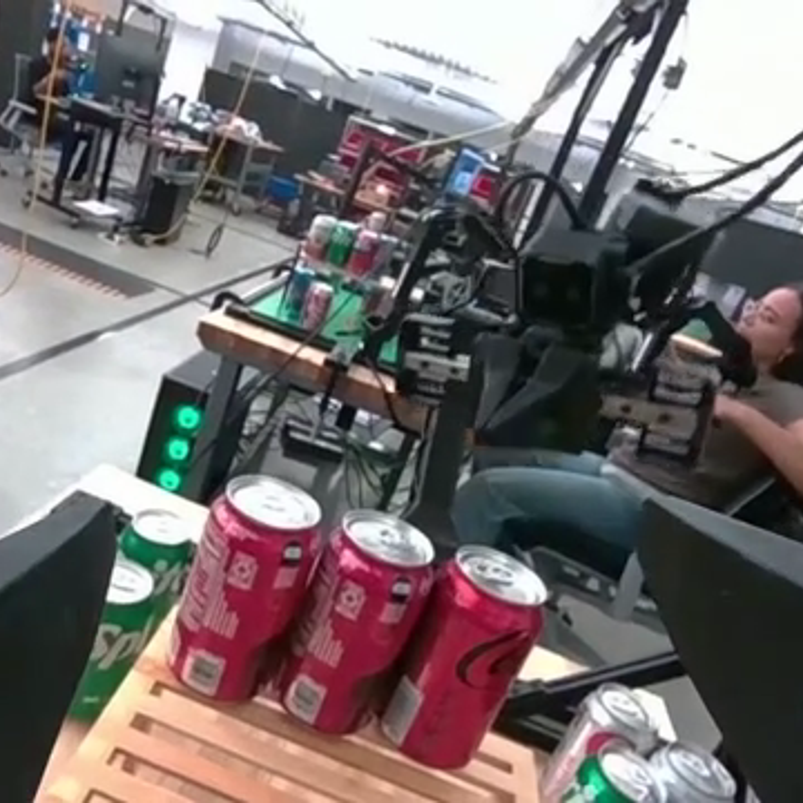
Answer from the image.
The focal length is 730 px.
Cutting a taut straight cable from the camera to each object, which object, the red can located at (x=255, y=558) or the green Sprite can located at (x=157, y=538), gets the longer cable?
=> the green Sprite can
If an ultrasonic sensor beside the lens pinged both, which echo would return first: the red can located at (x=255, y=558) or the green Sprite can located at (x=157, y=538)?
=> the red can
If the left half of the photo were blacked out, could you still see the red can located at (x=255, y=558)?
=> no
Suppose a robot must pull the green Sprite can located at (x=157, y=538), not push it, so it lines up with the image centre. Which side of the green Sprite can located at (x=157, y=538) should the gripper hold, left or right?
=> right
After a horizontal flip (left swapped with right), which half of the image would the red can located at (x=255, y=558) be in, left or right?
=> right
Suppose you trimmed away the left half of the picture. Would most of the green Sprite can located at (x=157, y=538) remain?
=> no
